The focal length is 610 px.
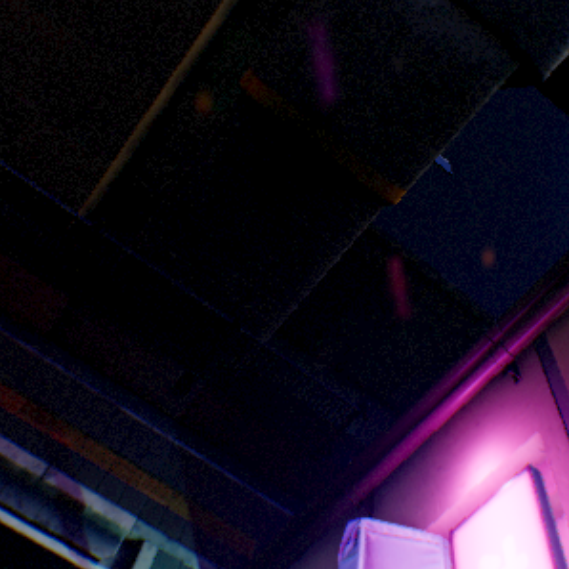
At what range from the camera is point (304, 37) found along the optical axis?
9.00 m

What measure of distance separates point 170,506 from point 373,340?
53.5 feet

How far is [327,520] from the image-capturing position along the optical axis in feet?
26.1

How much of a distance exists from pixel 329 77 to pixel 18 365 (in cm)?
634

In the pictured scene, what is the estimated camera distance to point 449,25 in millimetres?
8501

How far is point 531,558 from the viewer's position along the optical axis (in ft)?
16.9

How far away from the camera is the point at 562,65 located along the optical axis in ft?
38.8

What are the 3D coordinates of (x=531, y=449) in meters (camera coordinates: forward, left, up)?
(5.89, -2.40, -1.55)

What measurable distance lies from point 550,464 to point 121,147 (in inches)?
720

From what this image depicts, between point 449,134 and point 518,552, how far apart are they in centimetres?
623

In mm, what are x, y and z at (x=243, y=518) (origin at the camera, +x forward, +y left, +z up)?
(10404, 526, -3535)

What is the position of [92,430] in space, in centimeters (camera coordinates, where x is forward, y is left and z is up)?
(991, 271, -203)

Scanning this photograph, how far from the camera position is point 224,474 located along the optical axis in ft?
35.4

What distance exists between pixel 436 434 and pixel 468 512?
1151 mm

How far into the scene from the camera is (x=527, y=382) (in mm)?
6318

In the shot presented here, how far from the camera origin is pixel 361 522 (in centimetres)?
658

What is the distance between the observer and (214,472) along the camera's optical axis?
10693 mm

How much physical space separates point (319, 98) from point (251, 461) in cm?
621
